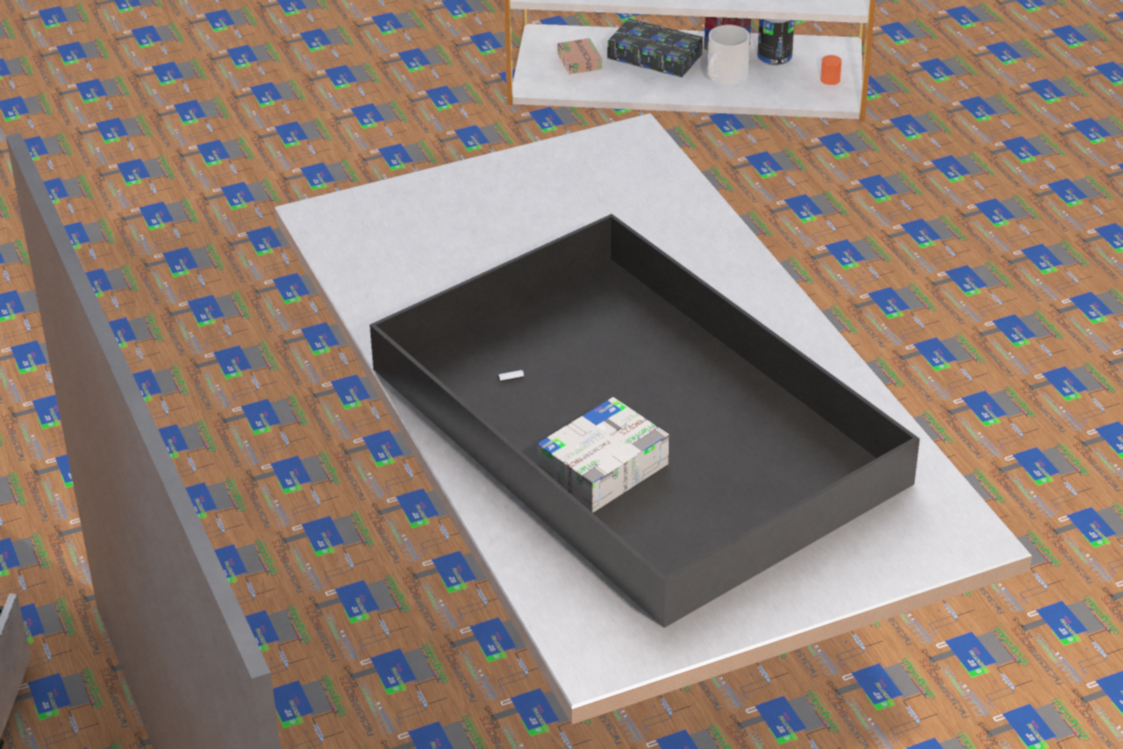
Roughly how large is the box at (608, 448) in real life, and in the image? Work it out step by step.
True size ~ 13.9 cm
Opposite edges: (558, 482), (650, 422)
Size in pixels = sqrt((650 - 558)**2 + (482 - 422)**2) = 110 px
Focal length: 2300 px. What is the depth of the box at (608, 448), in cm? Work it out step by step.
Depth = focal length * true size / size in pixels = 2300 * 13.9 / 110 = 290.6 cm
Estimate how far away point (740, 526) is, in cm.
277.1
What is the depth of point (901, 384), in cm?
403.5
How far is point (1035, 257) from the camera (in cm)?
432.1
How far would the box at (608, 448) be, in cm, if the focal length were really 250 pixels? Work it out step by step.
Depth = focal length * true size / size in pixels = 250 * 13.9 / 110 = 31.6 cm
